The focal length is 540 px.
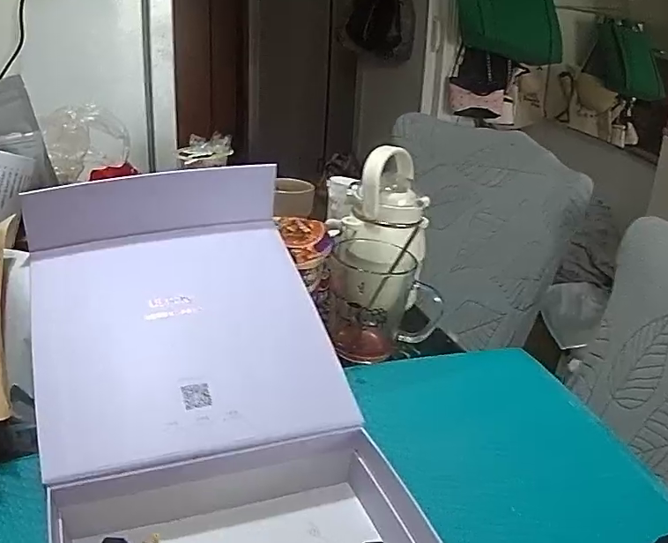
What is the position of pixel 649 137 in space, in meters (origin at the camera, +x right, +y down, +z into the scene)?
(1.541, -0.744, 2.273)

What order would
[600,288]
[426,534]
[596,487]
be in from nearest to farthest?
[426,534]
[596,487]
[600,288]

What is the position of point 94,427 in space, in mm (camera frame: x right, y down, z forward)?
(-154, 97, 313)

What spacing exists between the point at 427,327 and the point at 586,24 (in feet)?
7.342

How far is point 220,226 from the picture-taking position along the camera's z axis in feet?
1.575

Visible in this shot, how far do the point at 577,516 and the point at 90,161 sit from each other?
68.2cm

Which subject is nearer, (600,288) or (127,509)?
(127,509)

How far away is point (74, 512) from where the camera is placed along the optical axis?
0.292m

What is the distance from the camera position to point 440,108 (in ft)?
6.399

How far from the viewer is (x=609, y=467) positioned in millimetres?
429

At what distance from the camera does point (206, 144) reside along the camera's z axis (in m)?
0.812

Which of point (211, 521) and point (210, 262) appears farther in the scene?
point (210, 262)

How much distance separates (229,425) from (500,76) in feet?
6.245

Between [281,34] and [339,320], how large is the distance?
3260 mm

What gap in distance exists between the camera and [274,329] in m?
0.406

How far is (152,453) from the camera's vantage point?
31.1cm

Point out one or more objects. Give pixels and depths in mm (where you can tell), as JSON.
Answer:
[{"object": "glass mug", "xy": [374, 301]}, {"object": "white kettle", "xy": [386, 211], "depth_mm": 590}, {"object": "lilac box", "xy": [426, 537], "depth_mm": 294}]

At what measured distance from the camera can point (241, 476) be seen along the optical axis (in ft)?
1.115
